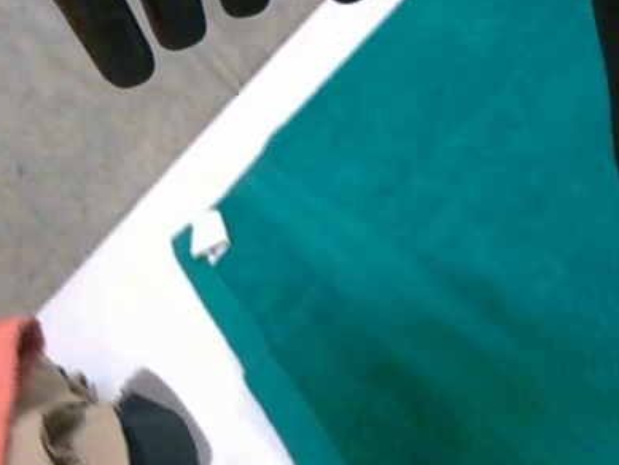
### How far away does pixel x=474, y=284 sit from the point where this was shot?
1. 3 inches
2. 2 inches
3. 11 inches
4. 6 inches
3.

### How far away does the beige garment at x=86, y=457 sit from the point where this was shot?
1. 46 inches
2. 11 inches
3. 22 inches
2.

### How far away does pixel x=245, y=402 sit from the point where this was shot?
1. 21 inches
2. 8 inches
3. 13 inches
3.

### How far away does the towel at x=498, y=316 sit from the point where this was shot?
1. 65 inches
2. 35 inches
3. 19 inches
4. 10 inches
4.

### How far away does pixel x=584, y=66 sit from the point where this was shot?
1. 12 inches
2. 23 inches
1.

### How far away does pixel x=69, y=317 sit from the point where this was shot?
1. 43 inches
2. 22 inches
2.

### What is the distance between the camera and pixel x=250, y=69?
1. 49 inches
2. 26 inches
2.

